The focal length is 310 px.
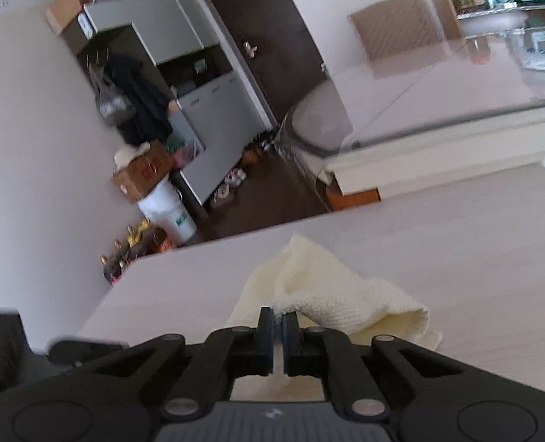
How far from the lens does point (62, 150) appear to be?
181.9cm

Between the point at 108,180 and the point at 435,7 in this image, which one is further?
the point at 108,180

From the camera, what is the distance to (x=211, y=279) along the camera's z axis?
470mm

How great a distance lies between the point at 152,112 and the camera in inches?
91.57

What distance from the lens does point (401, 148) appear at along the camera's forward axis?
0.363m

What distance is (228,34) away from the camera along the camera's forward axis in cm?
313.2

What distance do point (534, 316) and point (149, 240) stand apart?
2080 millimetres

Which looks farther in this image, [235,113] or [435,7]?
[235,113]

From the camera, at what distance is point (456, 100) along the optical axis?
14.94 inches

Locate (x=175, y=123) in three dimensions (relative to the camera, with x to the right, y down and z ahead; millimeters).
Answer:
(-806, -819, 2485)

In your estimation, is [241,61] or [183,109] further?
[241,61]

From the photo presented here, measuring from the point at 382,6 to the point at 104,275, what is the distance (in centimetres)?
232.3

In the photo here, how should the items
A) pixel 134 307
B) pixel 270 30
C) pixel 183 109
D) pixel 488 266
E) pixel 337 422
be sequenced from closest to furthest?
pixel 337 422 < pixel 488 266 < pixel 134 307 < pixel 183 109 < pixel 270 30

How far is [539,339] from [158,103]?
2674 millimetres

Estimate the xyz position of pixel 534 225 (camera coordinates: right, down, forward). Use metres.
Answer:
(0.281, 0.000, 0.256)

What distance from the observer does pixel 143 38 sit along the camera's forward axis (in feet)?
7.067

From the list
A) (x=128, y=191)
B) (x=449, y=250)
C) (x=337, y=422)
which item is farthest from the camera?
(x=128, y=191)

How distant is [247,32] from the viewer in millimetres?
3143

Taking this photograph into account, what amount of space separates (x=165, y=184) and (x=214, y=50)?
1946 mm

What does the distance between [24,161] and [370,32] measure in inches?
85.25

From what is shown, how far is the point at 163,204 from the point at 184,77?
1578 millimetres

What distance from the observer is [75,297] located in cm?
173.4

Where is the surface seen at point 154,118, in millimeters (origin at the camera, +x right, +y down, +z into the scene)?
(-951, -836, 2362)
